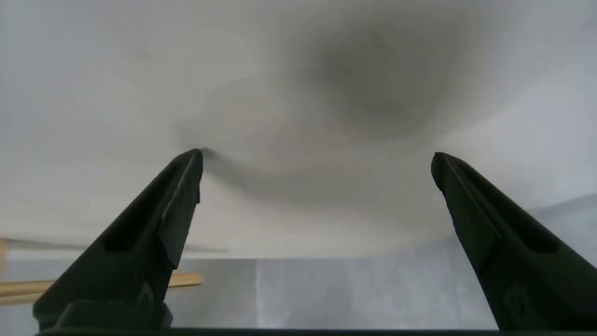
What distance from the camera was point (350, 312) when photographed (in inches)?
28.50

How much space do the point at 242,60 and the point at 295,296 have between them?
80.8cm

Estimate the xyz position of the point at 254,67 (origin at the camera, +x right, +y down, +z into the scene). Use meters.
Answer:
(-0.019, -0.043, 0.133)

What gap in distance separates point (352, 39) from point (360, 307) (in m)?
0.709

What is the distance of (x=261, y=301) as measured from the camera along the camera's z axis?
34.29 inches

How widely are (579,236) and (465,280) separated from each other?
0.638 ft

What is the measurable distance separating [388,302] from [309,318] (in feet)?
0.749

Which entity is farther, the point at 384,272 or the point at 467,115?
the point at 384,272

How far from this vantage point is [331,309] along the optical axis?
0.758 meters

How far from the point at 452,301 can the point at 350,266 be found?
0.764 ft

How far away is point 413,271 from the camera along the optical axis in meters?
0.652

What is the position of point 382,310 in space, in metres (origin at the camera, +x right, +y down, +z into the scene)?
(0.187, 0.317, 0.677)

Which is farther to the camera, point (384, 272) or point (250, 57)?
point (384, 272)

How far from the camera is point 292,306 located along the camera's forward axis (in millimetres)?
833

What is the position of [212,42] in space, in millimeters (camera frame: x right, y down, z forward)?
(-33, -48, 118)

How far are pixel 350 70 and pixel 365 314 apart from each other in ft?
2.260

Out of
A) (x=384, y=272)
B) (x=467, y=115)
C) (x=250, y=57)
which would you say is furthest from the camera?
(x=384, y=272)

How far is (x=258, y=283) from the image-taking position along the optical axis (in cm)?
87.3

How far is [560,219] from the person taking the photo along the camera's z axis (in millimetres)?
513

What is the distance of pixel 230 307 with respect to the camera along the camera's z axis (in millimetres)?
792

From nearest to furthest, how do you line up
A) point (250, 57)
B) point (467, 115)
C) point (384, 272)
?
point (250, 57), point (467, 115), point (384, 272)

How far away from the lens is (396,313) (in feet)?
2.153
